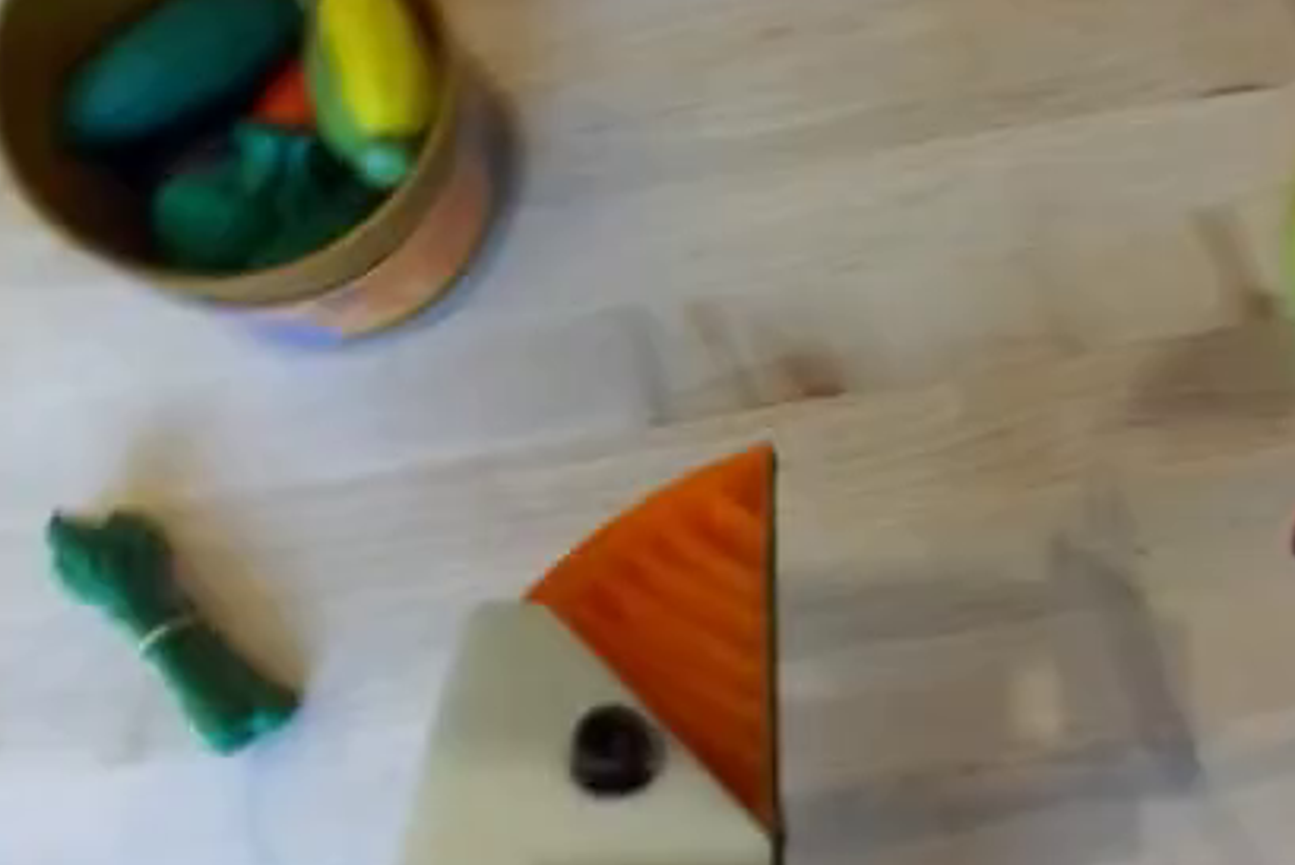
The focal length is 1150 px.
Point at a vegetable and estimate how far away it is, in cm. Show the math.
Pixel: (163, 625)
Edges: (74, 514), (269, 731)
Size in pixels = √((269 − 74)² + (731 − 514)²) = 292 px
Actual size ≈ 10.9 cm
Depth = focal length × actual size ÷ size in pixels = 1150 × 10.9 ÷ 292 = 42.9 cm
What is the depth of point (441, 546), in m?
0.426
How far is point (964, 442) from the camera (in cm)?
43.6
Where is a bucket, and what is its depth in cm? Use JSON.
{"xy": [235, 112], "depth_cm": 40.6}
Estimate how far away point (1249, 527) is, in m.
0.428
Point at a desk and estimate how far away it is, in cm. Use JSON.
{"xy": [964, 299], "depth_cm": 45.1}
